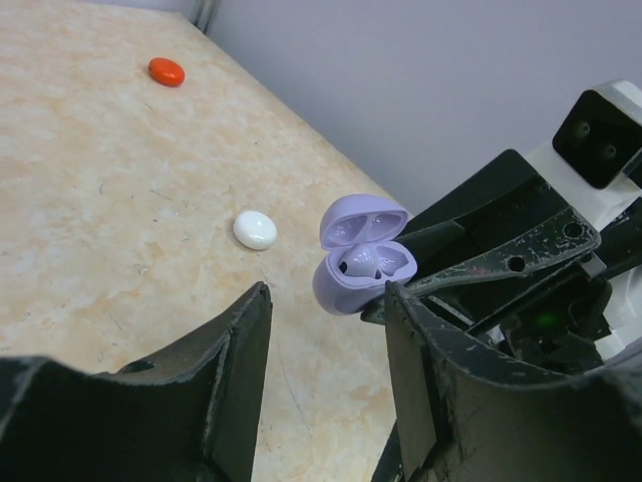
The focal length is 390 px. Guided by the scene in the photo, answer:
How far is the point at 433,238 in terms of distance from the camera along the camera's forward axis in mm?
206

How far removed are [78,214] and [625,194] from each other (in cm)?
40.2

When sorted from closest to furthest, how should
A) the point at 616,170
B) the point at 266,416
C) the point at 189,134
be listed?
1. the point at 616,170
2. the point at 266,416
3. the point at 189,134

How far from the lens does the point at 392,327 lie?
0.412 feet

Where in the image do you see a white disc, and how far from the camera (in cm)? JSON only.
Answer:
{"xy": [255, 230], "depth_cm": 42.5}

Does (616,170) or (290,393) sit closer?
(616,170)

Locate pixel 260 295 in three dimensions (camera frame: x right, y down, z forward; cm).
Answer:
(-2.2, 1.8, 12.9)

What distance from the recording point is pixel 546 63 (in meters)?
0.564

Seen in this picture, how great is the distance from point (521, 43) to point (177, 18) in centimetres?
59.8

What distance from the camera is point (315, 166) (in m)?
0.623

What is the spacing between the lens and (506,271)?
7.26 inches

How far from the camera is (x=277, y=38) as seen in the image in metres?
0.737

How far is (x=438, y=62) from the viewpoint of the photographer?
628 millimetres

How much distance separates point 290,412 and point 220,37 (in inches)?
29.54

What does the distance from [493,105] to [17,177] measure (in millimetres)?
622

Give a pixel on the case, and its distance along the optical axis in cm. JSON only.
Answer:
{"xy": [363, 259], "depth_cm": 15.6}

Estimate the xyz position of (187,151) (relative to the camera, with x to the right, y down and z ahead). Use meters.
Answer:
(-0.172, -0.112, 0.483)

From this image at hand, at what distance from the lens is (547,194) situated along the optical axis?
208 millimetres

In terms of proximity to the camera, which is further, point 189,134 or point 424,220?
point 189,134
